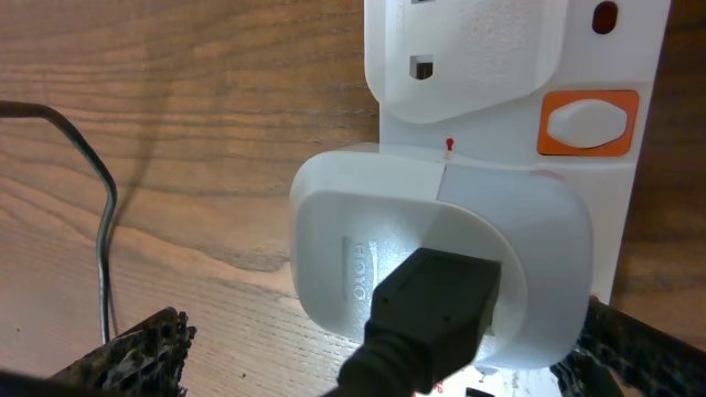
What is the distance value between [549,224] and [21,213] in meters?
0.35

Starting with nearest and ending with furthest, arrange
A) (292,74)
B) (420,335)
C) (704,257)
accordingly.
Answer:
(420,335) → (704,257) → (292,74)

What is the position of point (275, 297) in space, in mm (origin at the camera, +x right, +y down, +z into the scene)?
(-37, 50, 177)

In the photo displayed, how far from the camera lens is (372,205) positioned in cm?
7.6

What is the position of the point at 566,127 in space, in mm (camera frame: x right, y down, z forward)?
(52, -17, 85)

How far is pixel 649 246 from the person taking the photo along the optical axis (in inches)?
4.18

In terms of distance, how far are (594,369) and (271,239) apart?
13.0cm

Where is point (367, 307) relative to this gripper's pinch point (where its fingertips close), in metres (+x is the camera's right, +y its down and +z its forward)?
(0.004, -0.010, -0.013)

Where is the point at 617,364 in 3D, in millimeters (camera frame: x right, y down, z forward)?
(50, 31, 66)

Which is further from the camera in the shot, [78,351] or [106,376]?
[78,351]

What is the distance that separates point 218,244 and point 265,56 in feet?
0.32

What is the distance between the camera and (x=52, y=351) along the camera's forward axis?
0.31 meters

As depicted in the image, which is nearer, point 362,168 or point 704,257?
point 362,168

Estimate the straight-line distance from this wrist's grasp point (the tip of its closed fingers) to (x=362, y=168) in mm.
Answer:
44

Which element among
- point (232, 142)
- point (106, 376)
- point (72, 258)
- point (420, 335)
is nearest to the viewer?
point (420, 335)

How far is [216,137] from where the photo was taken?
0.547 feet

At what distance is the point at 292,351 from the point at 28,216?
0.769 ft

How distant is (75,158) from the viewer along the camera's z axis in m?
0.22

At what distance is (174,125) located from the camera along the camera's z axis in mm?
176

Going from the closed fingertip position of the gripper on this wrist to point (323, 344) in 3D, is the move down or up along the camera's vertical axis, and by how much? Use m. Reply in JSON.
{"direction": "down", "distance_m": 0.036}

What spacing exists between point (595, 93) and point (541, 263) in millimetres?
45

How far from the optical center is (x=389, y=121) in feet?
0.33

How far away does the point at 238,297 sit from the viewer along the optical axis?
18.8 cm

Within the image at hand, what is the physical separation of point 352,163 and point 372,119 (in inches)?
2.22

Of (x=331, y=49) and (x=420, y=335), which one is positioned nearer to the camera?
(x=420, y=335)

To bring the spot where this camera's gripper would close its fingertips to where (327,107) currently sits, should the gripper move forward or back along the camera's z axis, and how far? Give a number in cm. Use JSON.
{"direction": "forward", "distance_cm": 4.5}

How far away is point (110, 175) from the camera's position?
0.615 feet
